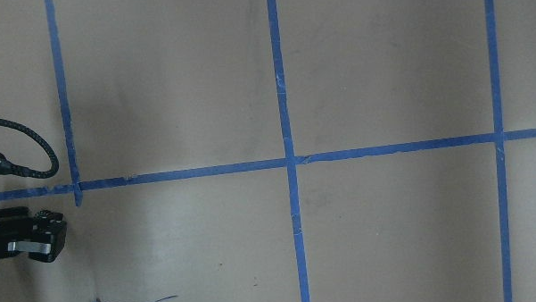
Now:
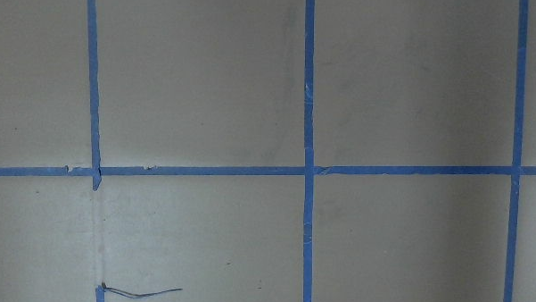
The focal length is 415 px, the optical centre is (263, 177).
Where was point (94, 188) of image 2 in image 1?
[77, 205]
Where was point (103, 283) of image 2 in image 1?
[97, 299]
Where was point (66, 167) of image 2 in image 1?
[46, 186]
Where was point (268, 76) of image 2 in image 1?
[238, 71]
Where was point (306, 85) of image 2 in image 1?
[276, 75]
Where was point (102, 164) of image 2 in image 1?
[81, 179]
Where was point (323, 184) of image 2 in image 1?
[306, 173]
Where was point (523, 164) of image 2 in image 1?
[505, 130]
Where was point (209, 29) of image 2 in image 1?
[172, 30]
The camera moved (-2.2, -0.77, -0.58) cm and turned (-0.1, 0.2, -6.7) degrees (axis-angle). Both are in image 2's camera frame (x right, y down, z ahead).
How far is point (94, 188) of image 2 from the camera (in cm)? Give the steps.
In image 1: (77, 205)
Lens distortion: small
With the camera's turn undone = (77, 205) rotated by (0.1, -0.2, 6.7) degrees = (73, 182)
Disparity in x = 73 − 94 = -21 px
Pixels from centre = 73 − 263 = -190 px
Depth = (focal length × move right − pixels from centre × move ahead) ÷ disparity = (415 × (-2.2) − (-190) × (-0.58)) ÷ (-21) = (-913 − 110.2) ÷ (-21) = -1023.2 ÷ (-21) = 48.7 cm
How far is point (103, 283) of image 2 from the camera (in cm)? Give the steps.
In image 1: (97, 299)
Lens distortion: small
With the camera's turn undone = (97, 299) rotated by (0.1, -0.2, 6.7) degrees = (82, 278)
Disparity in x = 82 − 103 = -21 px
Pixels from centre = 82 − 263 = -181 px
Depth = (focal length × move right − pixels from centre × move ahead) ÷ disparity = (415 × (-2.2) − (-181) × (-0.58)) ÷ (-21) = (-913 − 104.98) ÷ (-21) = -1017.98 ÷ (-21) = 48.5 cm
